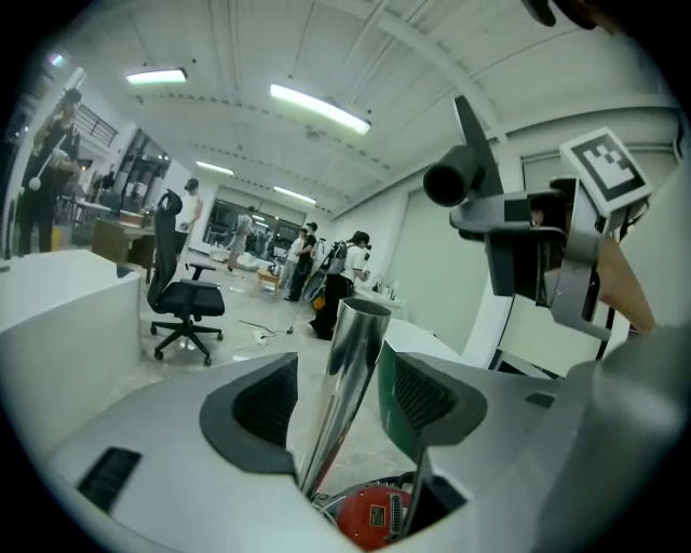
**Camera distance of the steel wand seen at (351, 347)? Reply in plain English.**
It's roughly 0.09 m from the lens.

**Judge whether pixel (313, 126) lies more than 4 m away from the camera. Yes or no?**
no

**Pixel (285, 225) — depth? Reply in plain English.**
Maybe 4.61 m.

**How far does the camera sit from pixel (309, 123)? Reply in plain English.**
Roughly 1.94 m from the viewpoint.

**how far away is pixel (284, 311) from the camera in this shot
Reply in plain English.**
Depth: 2.56 m.

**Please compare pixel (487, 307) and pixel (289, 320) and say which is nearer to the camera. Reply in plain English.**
Pixel (487, 307).

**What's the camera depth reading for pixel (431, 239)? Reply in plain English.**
It's about 2.02 m away.

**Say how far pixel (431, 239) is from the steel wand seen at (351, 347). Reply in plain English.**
I'd say 2.28 m.

